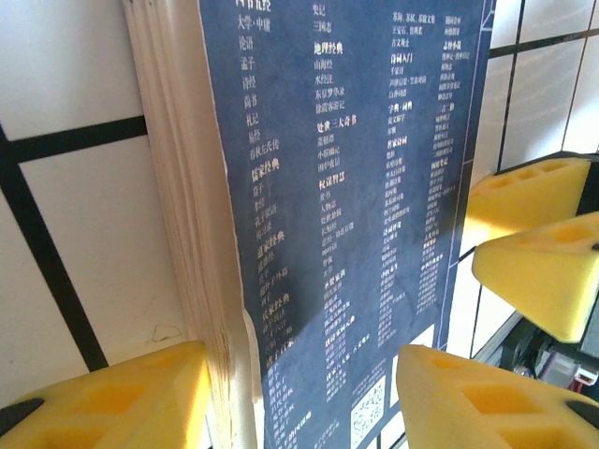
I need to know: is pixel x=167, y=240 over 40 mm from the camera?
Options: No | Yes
Yes
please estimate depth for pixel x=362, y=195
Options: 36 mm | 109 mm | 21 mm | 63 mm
109 mm
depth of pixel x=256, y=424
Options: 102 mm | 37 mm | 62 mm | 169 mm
102 mm
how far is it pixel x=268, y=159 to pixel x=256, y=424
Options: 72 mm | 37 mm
72 mm
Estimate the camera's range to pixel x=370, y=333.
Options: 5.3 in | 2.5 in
5.3 in
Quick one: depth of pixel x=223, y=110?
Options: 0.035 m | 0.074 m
0.074 m
